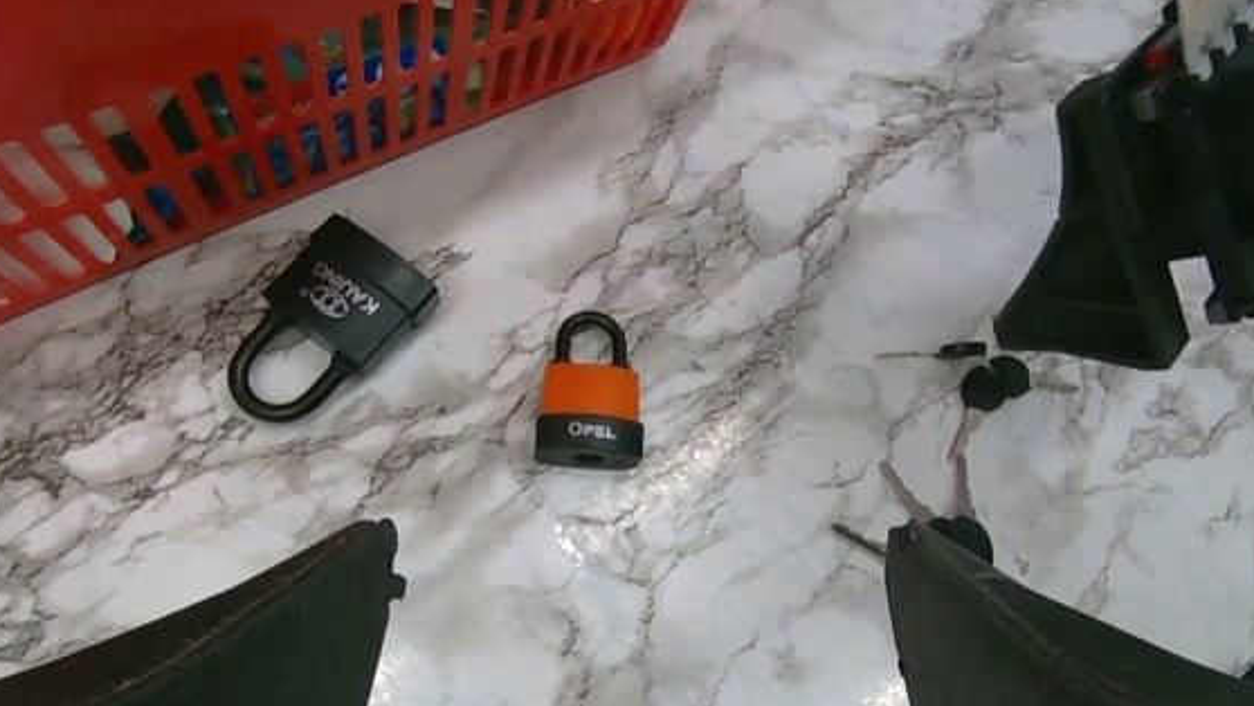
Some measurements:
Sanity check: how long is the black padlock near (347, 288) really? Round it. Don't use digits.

nine centimetres

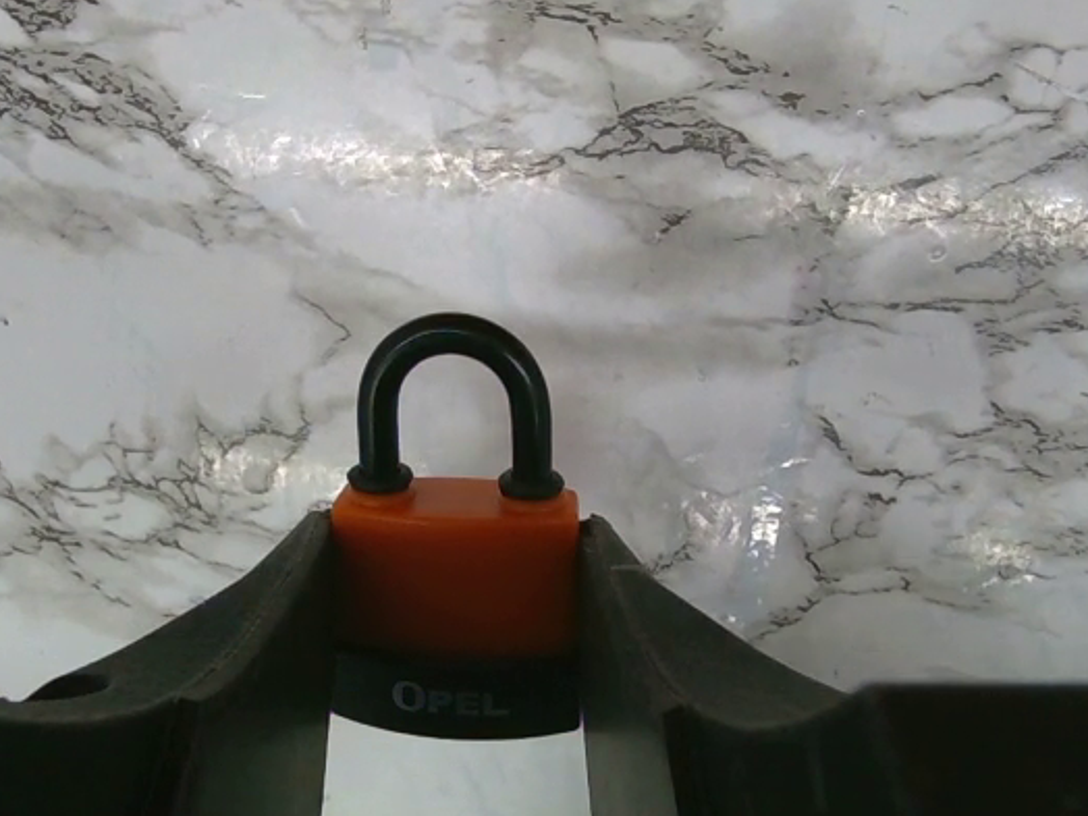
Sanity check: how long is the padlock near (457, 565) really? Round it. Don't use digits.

seven centimetres

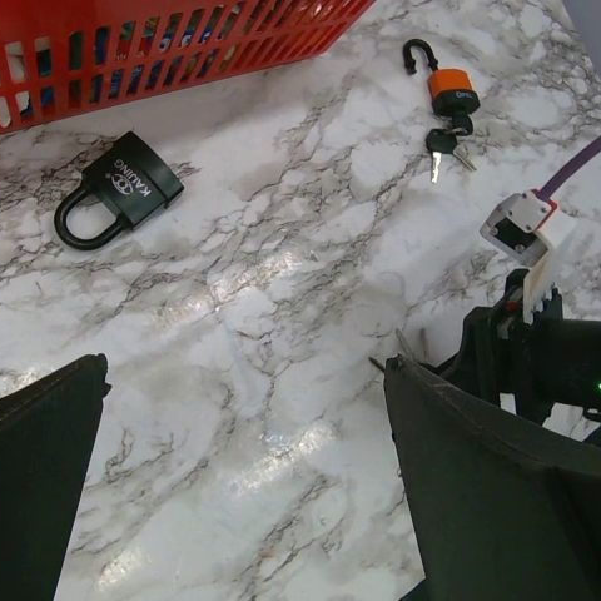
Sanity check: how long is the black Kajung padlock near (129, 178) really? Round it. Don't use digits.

nine centimetres

